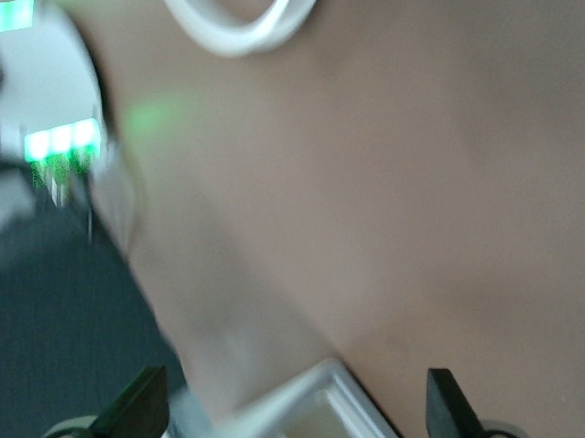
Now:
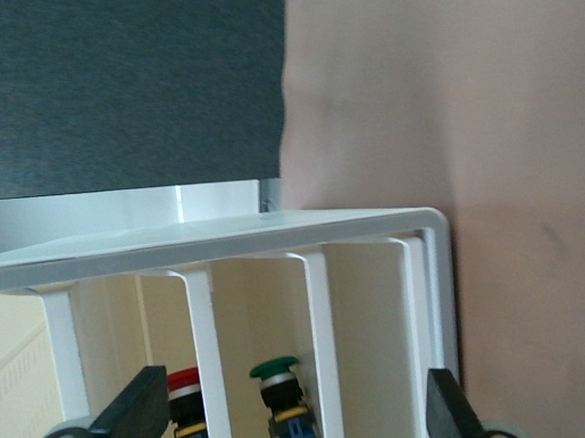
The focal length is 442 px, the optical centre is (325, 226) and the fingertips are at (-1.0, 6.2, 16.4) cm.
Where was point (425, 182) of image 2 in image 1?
[312, 344]
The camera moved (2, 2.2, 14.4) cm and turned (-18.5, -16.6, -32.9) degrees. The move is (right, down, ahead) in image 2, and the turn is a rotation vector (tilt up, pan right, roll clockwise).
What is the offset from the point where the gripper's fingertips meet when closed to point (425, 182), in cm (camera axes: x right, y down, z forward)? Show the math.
Same point in image 1: (312, 344)
Lens distortion: small
Corrected for the turn = (312, 344) rotated by (18.5, 16.6, 32.9) degrees = (413, 217)
Parallax in y = 217 - 182 = 35 px
Pixels from centre = 217 - 226 = -9 px
Depth = (focal length × move down - pixels from centre × move ahead) / parallax = (442 × 2.2 - (-9) × 14.4) / 35 = (972.4 - (-129.6)) / 35 = 1102 / 35 = 31.5 cm
Right of the camera = (x - centre x) × depth / focal length = (425 - 325) × 31.5 / 442 = 7.1 cm
Down from the camera = (y - centre y) × depth / focal length = (182 - 226) × 31.5 / 442 = -3.1 cm
From the fingertips = (right, down, depth) - fingertips = (7.1, -3.1, 31.5) - (-1.0, 6.2, 16.4) = (8.1, -9.3, 15.1) cm
Between the fingers? no
